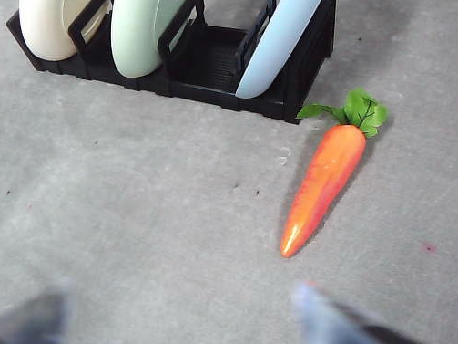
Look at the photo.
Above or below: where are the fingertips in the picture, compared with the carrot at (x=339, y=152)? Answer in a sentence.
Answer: The fingertips appear below the carrot at (x=339, y=152) in the picture.
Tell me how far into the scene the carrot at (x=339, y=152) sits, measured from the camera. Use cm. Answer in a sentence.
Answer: The scene depth at the carrot at (x=339, y=152) is 38 cm.
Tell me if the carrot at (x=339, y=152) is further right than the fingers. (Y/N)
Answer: Y.
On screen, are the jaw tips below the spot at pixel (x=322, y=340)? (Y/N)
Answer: N.
